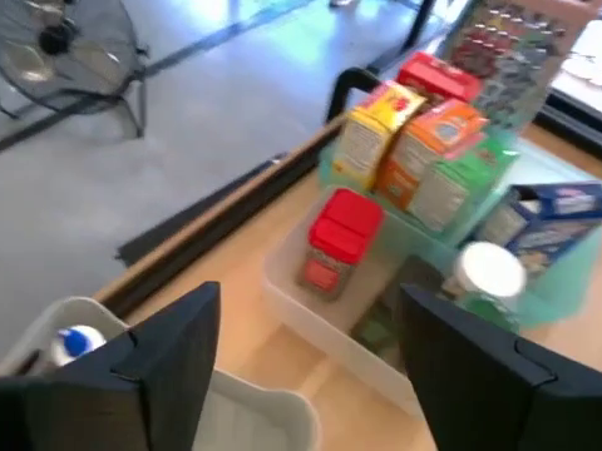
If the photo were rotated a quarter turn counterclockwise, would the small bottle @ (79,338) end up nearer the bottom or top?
bottom
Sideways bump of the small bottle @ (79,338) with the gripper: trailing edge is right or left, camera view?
right
